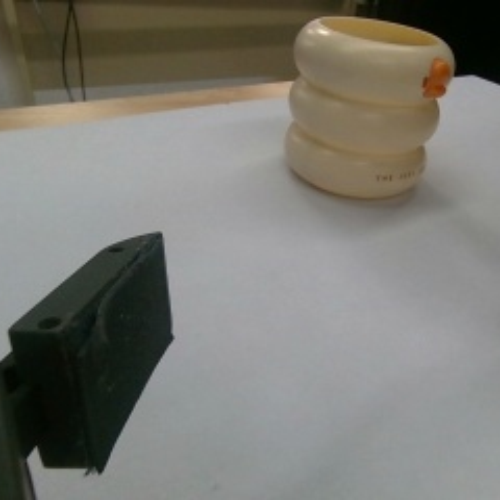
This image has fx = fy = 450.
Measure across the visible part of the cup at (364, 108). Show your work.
True size ≈ 9.7 cm
Endpoints: (291, 90), (437, 126)
Apparent size = sqrt((437 - 291)^2 + (126 - 90)^2) = 150 px
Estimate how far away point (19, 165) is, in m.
0.292
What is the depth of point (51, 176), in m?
0.286
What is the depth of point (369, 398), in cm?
18.1
